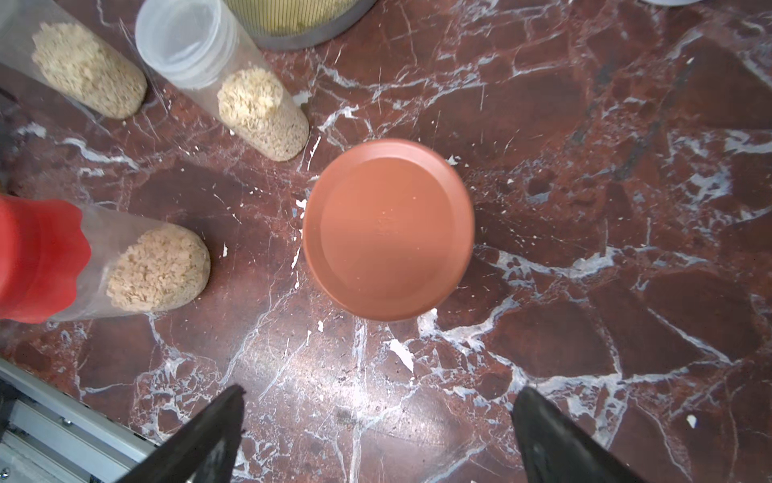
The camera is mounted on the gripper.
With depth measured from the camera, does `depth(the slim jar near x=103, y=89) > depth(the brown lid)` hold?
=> yes
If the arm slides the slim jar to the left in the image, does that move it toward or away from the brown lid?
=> away from
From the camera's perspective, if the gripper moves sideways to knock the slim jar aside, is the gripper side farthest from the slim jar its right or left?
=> right
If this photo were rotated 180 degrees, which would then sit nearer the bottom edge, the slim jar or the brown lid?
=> the slim jar
